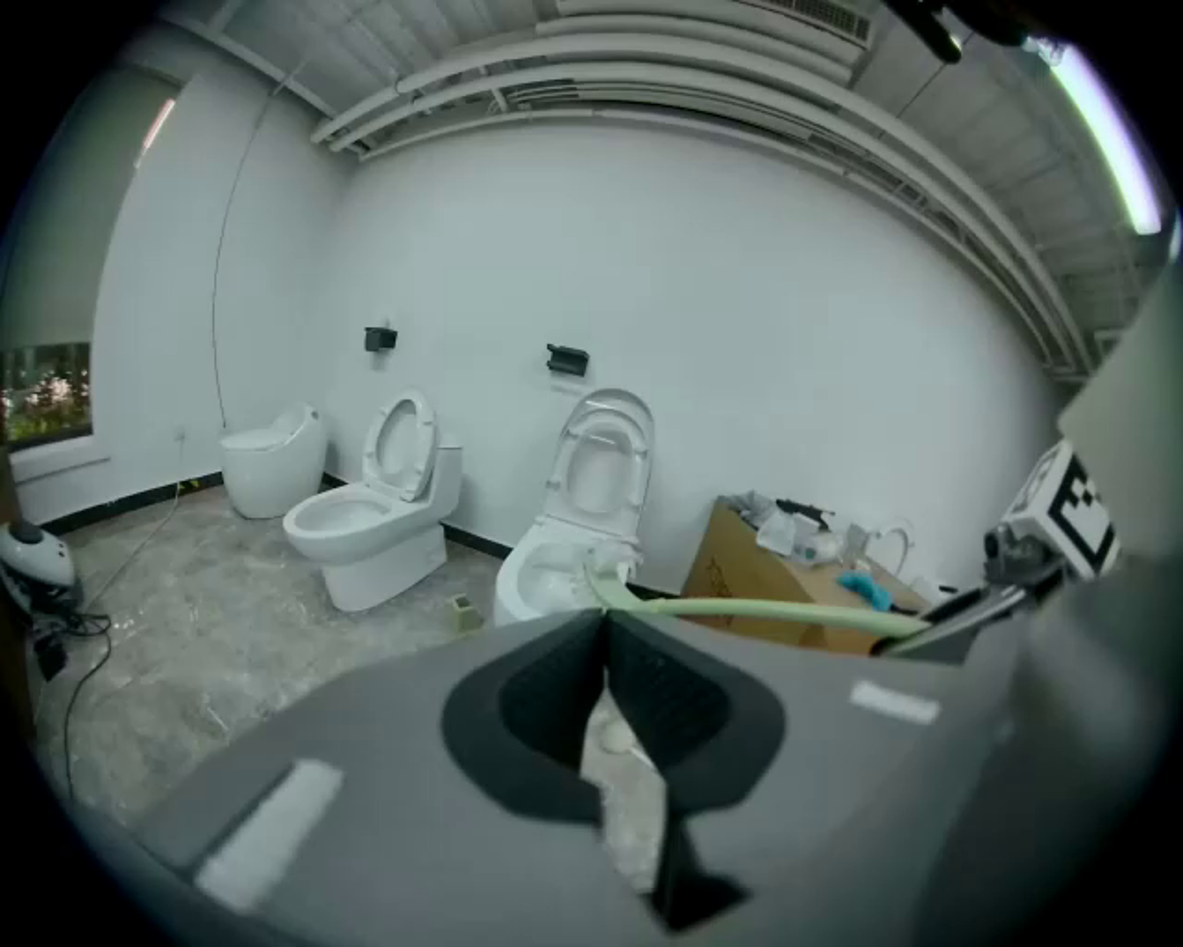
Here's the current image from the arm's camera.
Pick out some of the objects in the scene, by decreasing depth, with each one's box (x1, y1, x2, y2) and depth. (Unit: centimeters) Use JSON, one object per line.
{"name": "black toilet paper holder", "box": [364, 327, 397, 351], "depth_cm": 119.9}
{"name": "black toilet paper holder", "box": [547, 344, 590, 377], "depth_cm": 113.5}
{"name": "white toilet", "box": [495, 388, 654, 625], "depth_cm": 104.6}
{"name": "small green box", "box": [449, 594, 484, 634], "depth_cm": 91.1}
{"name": "brown cardboard box", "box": [682, 503, 928, 655], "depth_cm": 88.9}
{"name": "white toilet", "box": [283, 390, 462, 612], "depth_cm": 79.0}
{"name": "clear plastic bag", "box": [756, 509, 797, 557], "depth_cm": 69.3}

